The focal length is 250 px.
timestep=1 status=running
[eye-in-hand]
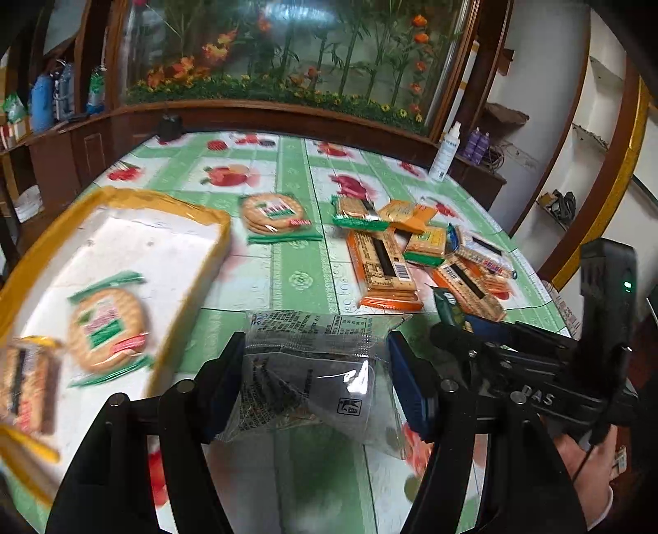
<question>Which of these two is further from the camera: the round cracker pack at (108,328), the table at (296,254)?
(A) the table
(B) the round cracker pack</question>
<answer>A</answer>
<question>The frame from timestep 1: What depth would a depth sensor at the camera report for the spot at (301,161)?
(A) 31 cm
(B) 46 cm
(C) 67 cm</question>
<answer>B</answer>
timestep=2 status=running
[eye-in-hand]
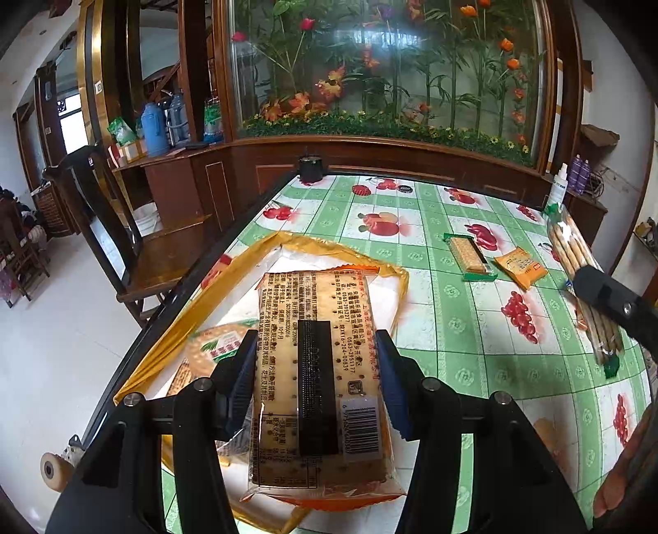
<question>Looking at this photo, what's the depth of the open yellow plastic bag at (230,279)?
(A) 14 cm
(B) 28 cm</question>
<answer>B</answer>
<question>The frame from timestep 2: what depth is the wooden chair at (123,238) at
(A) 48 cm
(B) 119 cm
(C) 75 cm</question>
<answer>C</answer>
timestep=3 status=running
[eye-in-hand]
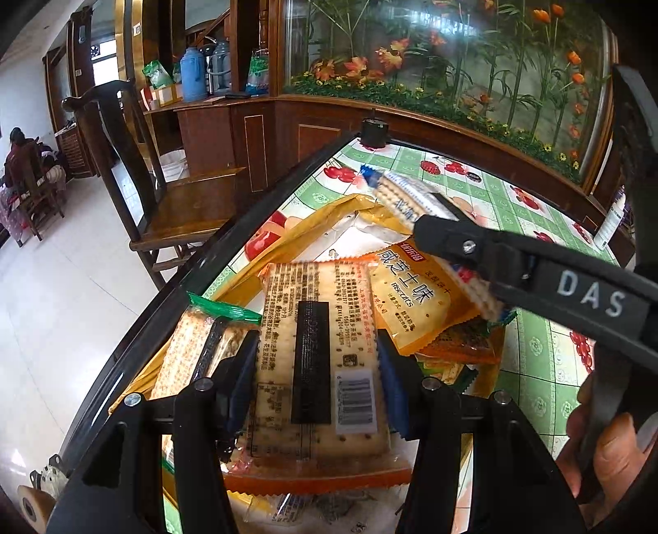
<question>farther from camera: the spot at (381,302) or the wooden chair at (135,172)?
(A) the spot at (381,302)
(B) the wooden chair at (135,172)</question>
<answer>B</answer>
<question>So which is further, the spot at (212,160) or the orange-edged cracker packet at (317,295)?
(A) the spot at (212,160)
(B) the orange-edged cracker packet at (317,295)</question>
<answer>A</answer>
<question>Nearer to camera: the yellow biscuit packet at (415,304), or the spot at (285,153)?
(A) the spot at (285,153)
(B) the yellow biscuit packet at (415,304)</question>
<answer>B</answer>
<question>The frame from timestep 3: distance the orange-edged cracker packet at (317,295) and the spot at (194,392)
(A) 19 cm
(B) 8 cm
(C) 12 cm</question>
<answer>B</answer>
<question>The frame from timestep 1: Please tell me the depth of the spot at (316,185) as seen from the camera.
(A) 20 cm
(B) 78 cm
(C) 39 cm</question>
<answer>C</answer>
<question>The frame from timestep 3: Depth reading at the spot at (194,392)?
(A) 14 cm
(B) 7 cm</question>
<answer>B</answer>
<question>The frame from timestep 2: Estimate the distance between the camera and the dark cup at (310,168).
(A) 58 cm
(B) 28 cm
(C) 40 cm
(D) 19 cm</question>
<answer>A</answer>
